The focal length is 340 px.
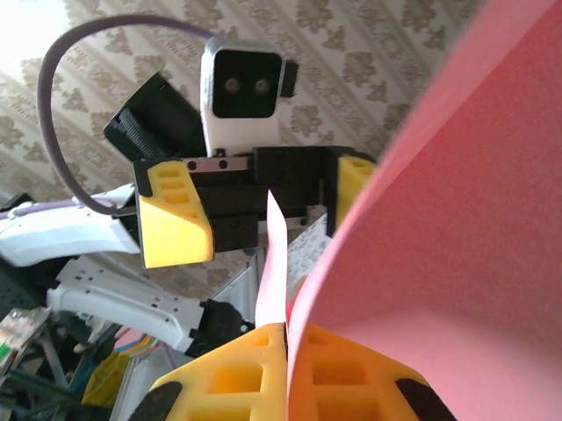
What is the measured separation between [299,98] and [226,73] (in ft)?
1.682

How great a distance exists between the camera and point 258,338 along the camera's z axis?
0.081 meters

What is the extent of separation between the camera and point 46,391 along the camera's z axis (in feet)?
9.718

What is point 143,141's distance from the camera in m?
0.261

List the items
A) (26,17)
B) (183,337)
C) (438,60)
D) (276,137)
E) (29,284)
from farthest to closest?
(438,60), (26,17), (183,337), (29,284), (276,137)

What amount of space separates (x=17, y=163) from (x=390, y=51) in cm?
76.9

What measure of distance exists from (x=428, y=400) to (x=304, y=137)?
69.1cm

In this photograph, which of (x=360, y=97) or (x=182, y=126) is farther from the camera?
(x=360, y=97)

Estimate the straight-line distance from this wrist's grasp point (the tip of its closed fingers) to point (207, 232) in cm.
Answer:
6.5

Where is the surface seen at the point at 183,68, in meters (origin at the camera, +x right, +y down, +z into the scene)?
(-0.184, -0.261, 0.630)

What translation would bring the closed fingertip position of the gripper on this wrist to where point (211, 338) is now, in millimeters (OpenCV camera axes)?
(-103, 145, 385)

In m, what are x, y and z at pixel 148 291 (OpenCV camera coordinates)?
(-0.179, 0.108, 0.455)

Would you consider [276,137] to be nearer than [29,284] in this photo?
Yes

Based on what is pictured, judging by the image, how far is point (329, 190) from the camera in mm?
240

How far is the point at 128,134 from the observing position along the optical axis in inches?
10.27

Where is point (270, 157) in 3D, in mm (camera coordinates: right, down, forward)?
(-9, -35, 225)

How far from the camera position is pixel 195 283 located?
868 millimetres

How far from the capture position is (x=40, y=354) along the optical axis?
3.237m

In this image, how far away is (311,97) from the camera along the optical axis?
2.250 ft

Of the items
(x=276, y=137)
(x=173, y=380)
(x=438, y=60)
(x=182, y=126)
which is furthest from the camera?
(x=438, y=60)

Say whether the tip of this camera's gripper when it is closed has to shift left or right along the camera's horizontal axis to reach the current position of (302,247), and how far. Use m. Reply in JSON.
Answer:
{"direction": "right", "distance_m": 0.038}

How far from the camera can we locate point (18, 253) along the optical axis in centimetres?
36.1

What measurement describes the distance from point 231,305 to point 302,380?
488mm

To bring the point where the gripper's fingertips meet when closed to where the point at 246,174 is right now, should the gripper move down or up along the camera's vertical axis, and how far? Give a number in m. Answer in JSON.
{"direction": "up", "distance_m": 0.059}

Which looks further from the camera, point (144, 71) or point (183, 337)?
point (144, 71)

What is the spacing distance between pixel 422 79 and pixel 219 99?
0.617 metres
